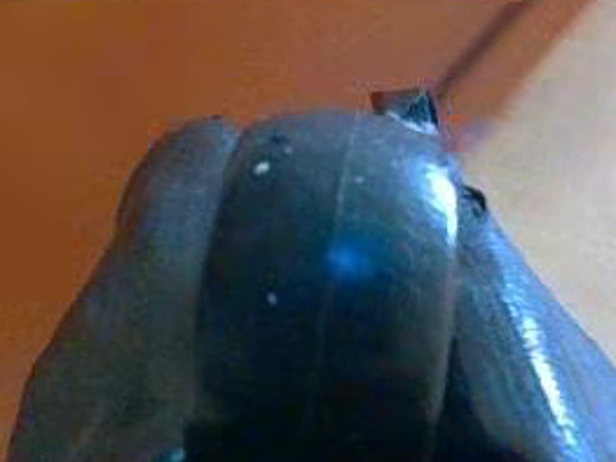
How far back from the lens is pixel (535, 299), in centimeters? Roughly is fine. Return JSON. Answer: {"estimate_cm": 7}
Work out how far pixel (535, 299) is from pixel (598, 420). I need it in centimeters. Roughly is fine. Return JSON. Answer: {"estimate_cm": 1}
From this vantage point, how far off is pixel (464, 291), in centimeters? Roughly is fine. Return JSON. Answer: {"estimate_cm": 7}
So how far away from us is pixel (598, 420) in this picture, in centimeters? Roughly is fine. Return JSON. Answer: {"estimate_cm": 6}
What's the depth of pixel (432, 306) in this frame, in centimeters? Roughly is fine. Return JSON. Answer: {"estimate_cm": 6}
